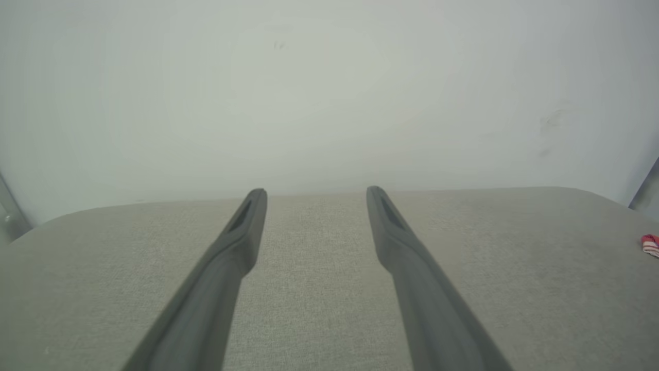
Which of the two, pixel (271,91) or pixel (327,238), is further from the camera? Answer in a sentence.
Answer:
I'd go with pixel (271,91).
Which of the two, pixel (407,264) or pixel (470,283), is further from the camera? Answer in a sentence.
Answer:
That's pixel (470,283).
Calculate the distance from pixel (115,341) to pixel (407,264). Answer in a sentence.
Answer:
The distance is about 27.4 centimetres.
Who's farther from the camera here, pixel (209,124) or pixel (115,341)? Answer in a sentence.
Answer:
That would be pixel (209,124).
distance from camera to pixel (122,35)? Answer in a sentence.
Answer:
I'd say 46.9 centimetres.
Give the 3D distance separating pixel (209,124) and pixel (470,283). Tell me briefly.
Answer:
Around 56.0 centimetres, point to point.
Tell me the distance between pixel (327,238) and pixel (122,35). Tell me briefly.
Answer:
Best guess: 55.0 centimetres.
